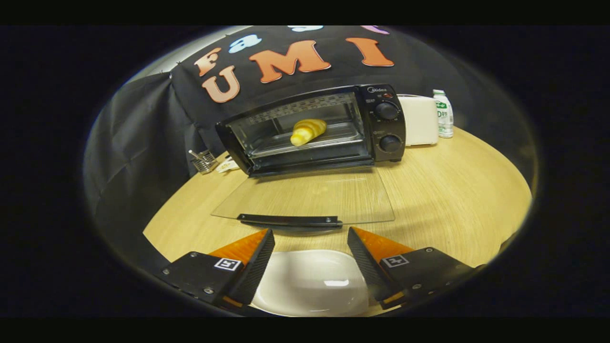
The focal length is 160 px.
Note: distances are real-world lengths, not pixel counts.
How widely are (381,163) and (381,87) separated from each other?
17.6 cm

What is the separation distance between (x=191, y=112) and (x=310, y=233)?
1.247 metres

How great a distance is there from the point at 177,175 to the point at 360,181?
3.708 feet

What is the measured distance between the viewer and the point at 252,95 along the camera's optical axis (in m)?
0.739

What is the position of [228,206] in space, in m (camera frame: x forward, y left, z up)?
(0.313, 0.180, -0.073)

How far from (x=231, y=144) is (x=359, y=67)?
2.357 feet

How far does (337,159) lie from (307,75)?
648 millimetres

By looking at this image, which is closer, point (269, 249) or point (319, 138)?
point (269, 249)

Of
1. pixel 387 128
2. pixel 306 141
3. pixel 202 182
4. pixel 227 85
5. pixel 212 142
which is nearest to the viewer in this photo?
pixel 387 128

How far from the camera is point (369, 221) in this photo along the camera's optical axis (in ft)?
0.637

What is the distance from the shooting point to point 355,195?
0.803ft

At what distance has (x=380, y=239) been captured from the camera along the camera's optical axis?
4.21 inches

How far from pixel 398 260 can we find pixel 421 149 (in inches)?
13.71

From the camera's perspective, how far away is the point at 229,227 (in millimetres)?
259

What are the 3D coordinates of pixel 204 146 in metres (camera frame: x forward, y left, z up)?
(0.977, 0.801, 0.271)

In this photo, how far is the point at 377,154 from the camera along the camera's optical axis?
0.872 ft

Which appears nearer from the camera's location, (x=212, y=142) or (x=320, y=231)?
(x=320, y=231)

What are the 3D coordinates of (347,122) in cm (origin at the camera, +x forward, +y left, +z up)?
(37.5, -10.1, 16.5)

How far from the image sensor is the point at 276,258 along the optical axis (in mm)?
171

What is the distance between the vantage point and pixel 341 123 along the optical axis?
380 millimetres

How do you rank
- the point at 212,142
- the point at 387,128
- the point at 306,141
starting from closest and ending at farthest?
1. the point at 387,128
2. the point at 306,141
3. the point at 212,142

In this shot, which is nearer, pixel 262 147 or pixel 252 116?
pixel 252 116

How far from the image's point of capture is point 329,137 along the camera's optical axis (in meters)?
0.310
